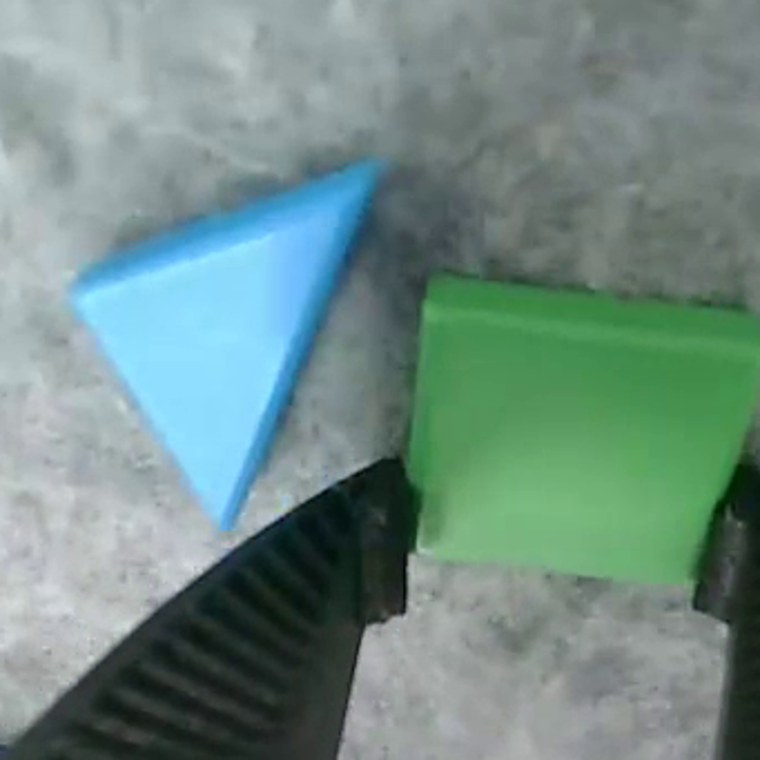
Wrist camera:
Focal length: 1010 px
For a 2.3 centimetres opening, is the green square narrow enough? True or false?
false

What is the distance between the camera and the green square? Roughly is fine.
10 centimetres

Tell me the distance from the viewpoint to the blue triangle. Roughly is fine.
10 centimetres

